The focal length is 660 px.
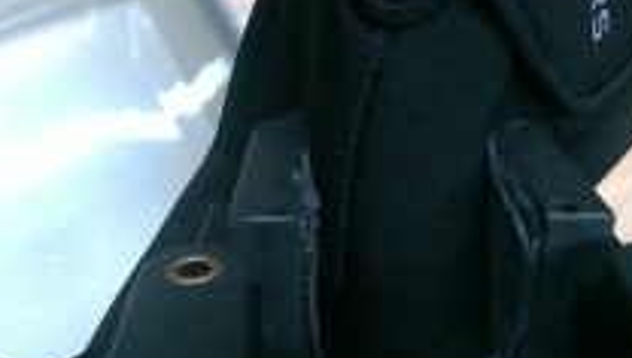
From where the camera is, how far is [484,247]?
0.092m

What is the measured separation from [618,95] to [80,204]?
0.789 ft

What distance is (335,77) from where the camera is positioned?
0.280 feet

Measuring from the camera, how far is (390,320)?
9.2 centimetres

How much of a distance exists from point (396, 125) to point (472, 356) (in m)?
0.036

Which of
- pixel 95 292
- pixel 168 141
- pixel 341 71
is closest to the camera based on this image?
pixel 341 71

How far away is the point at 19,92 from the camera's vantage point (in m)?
0.301

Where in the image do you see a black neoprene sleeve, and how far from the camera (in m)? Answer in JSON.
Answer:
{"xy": [460, 43], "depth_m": 0.086}

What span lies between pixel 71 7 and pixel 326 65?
26.5cm

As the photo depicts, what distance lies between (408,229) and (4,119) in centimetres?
25.8

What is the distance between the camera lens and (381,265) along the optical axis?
9.0 cm

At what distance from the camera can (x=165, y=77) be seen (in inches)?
12.28

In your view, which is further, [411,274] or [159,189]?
[159,189]

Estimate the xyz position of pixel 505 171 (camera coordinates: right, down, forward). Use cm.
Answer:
(2.5, -0.1, 8.7)

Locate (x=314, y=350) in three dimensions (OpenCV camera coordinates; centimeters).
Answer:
(0.0, 2.2, 8.6)

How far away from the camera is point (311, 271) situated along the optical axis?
83 mm

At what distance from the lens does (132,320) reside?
6.7 centimetres

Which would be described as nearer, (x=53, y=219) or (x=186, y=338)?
(x=186, y=338)
